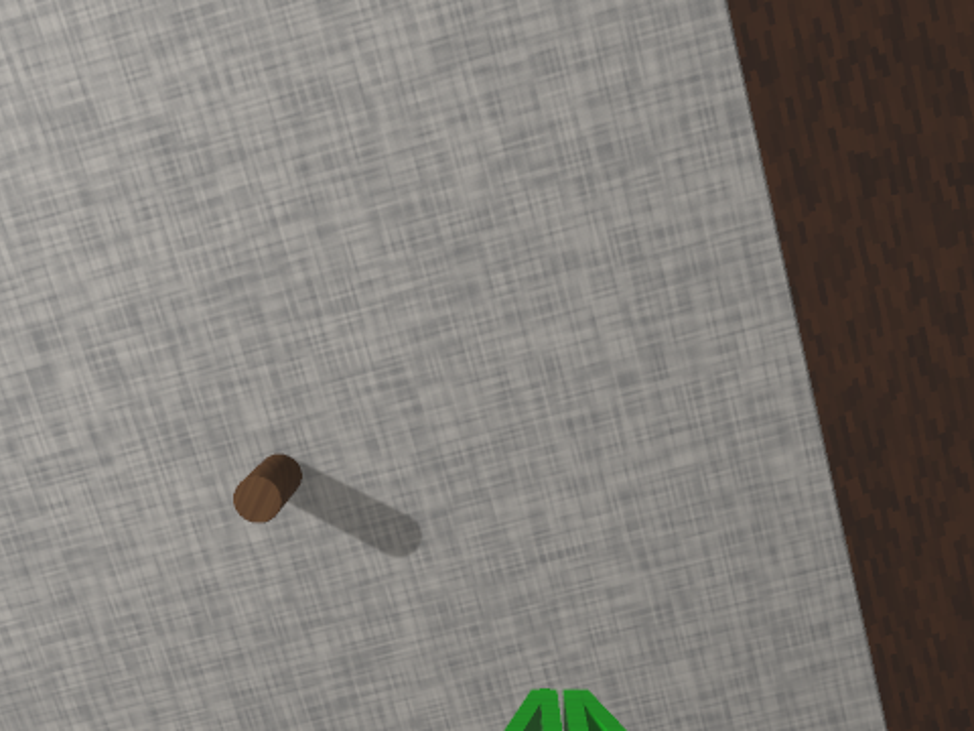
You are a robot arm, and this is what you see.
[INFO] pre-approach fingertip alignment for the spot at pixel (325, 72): 101 millimeters to the left; 169 millimeters up
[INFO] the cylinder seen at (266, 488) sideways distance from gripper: 127 millimeters to the left
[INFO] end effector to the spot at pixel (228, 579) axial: 303 millimeters
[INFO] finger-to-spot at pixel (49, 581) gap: 418 millimeters
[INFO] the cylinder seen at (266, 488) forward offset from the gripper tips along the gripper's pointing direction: 258 millimeters
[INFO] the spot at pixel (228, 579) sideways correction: 165 millimeters to the left
